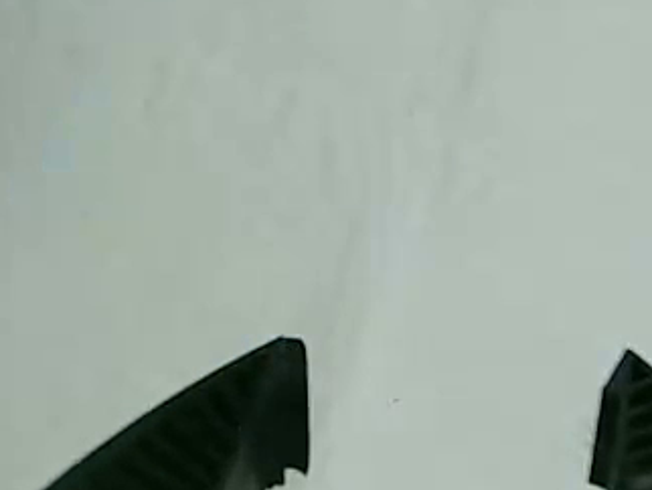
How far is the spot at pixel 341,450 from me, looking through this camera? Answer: about 28.8 centimetres
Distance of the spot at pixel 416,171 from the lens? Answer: about 30.5 centimetres
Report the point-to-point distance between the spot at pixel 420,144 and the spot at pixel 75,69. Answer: about 11.2 centimetres
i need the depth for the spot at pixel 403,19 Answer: about 30.9 centimetres
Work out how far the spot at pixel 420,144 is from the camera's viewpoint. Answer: about 30.6 centimetres
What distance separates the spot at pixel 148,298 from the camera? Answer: about 27.6 centimetres
